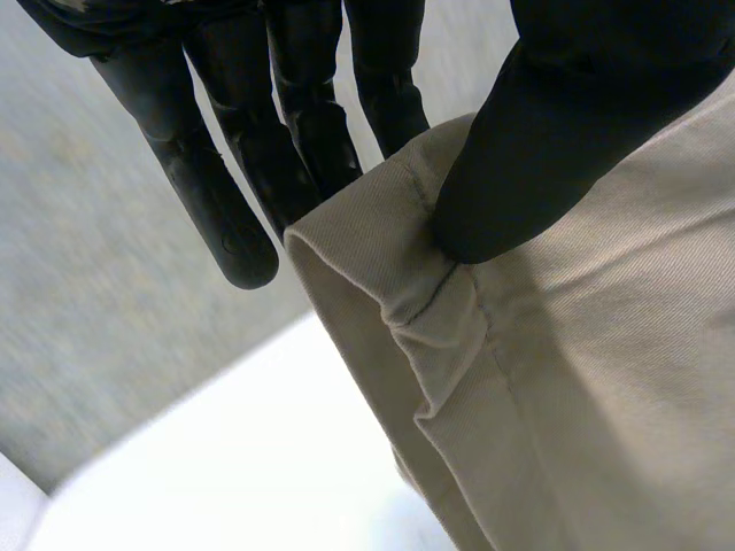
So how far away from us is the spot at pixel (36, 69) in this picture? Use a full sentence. The distance from the camera to the spot at pixel (36, 69) is 59.8 cm.
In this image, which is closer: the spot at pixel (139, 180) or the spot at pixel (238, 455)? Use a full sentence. Of the spot at pixel (139, 180) and the spot at pixel (238, 455), the camera is closer to the spot at pixel (238, 455).
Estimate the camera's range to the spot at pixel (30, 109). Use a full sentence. The camera sees the spot at pixel (30, 109) at a depth of 60.2 cm.
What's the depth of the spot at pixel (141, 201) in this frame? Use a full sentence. From where the picture was taken, the spot at pixel (141, 201) is about 67.2 cm away.
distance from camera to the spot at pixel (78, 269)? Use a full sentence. The distance between the lens and the spot at pixel (78, 269) is 65.5 cm.
